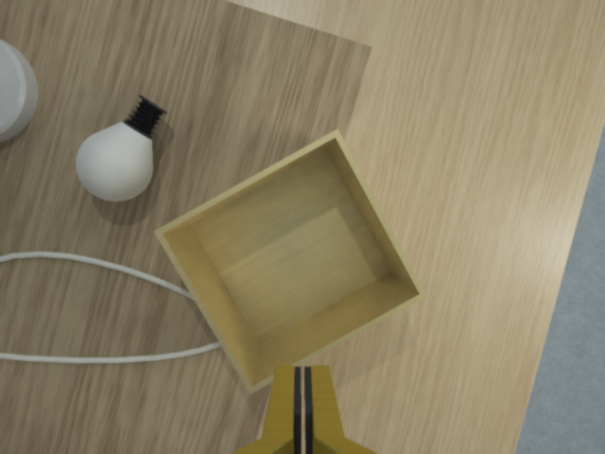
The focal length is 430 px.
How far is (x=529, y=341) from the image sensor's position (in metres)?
0.404

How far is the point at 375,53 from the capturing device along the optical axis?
0.378 meters

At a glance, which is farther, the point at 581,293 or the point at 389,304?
the point at 581,293

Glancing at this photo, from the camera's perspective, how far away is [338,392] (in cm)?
40.2

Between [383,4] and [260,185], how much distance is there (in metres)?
0.192

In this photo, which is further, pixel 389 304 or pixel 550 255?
pixel 550 255

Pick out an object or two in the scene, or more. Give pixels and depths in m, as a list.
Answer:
- bulb [120, 155]: 0.323 m
- bin [291, 261]: 0.384 m

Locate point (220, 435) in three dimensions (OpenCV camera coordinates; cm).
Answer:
(-7.6, 19.4, 39.9)

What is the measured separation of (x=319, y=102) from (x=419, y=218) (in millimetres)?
137

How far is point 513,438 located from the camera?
41.1cm

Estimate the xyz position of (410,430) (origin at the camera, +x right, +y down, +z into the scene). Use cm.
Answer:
(10.3, 19.4, 40.7)

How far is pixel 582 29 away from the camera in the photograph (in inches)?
15.03

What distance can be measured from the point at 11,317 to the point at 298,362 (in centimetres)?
27.0

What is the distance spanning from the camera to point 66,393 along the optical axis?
39.1 cm

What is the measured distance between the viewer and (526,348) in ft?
1.325

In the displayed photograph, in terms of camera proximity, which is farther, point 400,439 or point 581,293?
point 581,293

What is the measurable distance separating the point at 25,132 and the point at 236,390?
0.965 ft

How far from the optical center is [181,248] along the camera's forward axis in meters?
0.317
